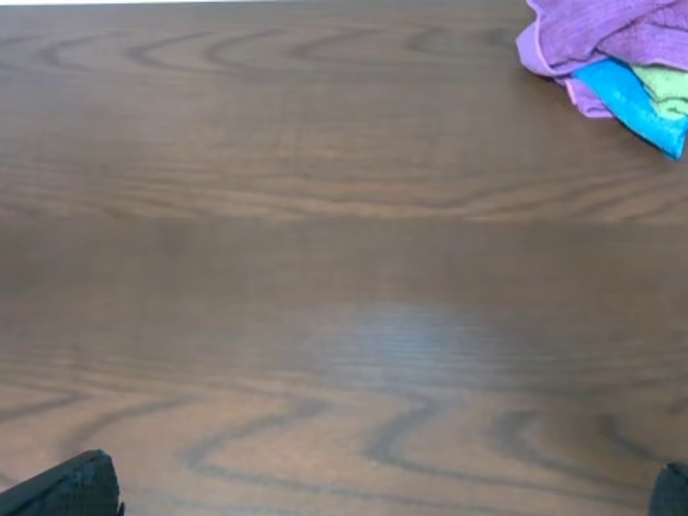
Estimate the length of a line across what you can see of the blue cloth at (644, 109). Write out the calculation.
Actual span ≈ 12.0 cm
Edges: (589, 67), (686, 141)
Apparent span = √((686 - 589)² + (141 - 67)²) = 122 px
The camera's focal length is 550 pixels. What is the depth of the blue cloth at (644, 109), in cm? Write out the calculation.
Distance = focal length × actual span / apparent span = 550 × 12.0 / 122 = 54.1 cm
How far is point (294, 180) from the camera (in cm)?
54.1
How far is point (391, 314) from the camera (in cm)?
46.4
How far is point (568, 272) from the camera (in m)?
0.47
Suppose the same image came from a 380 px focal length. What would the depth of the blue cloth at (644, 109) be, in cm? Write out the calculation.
Distance = focal length × actual span / apparent span = 380 × 12.0 / 122 = 37.4 cm
